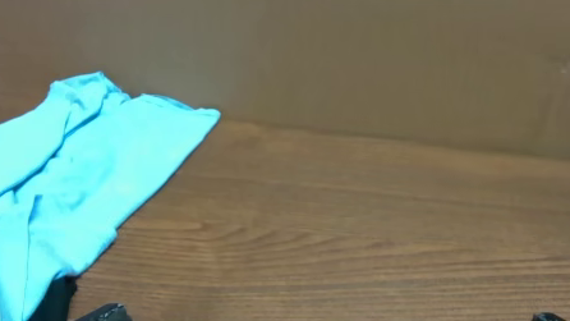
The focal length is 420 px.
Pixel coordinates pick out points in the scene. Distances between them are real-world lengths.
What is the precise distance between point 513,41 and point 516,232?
28.1 cm

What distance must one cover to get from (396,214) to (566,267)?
0.581ft

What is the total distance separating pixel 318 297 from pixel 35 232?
22.6cm

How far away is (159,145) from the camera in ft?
1.676

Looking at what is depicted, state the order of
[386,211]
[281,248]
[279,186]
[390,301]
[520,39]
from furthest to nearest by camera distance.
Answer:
[520,39] > [279,186] > [386,211] > [281,248] > [390,301]

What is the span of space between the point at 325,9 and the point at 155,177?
0.298 metres

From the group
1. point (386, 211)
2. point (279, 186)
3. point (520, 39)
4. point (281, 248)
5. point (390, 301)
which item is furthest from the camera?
point (520, 39)

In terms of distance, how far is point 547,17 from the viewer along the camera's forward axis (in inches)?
20.97

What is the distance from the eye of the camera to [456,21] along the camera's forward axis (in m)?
0.542

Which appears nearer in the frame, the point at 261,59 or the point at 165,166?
the point at 165,166

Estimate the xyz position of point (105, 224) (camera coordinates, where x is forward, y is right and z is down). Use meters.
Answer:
(0.380, -0.156, 0.057)

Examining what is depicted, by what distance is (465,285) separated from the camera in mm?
348

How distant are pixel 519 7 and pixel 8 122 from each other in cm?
64.5

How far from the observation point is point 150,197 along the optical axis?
0.433m

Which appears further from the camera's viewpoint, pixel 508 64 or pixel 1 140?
pixel 508 64

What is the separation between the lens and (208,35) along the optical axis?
572 millimetres

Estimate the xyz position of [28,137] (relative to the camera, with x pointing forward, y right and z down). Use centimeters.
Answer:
(47.0, -26.8, -2.3)

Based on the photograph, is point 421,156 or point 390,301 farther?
point 421,156

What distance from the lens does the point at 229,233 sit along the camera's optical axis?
0.391 m

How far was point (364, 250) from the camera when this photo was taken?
383 mm

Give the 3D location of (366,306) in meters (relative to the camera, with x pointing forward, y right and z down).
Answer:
(0.320, 0.065, 0.116)

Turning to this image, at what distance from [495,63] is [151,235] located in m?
0.499

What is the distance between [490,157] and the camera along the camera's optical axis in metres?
0.590
